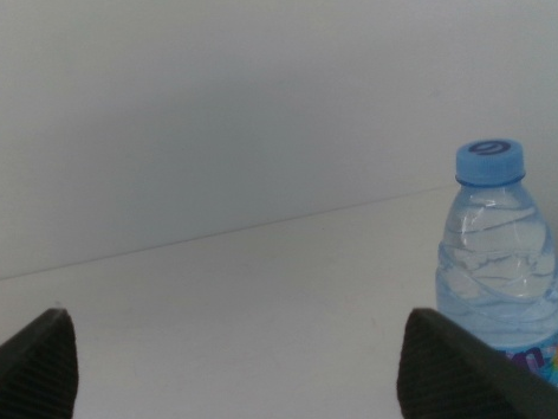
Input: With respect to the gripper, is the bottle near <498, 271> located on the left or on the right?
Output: Right
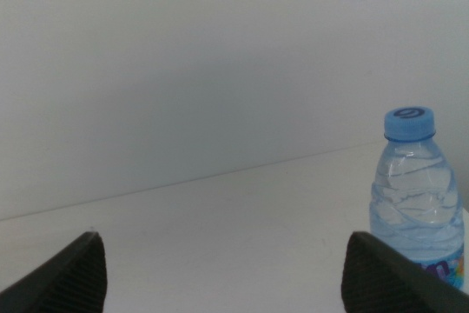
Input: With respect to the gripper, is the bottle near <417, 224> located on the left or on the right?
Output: Right
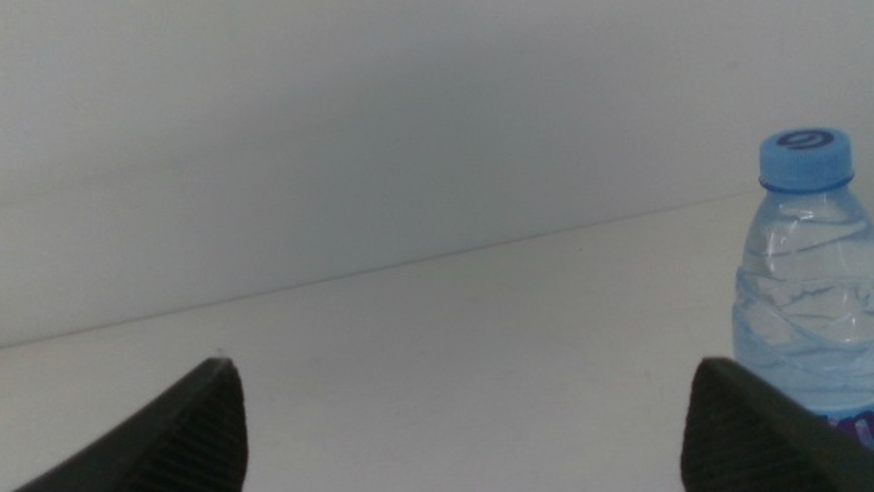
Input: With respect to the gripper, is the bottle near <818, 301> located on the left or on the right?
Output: Right
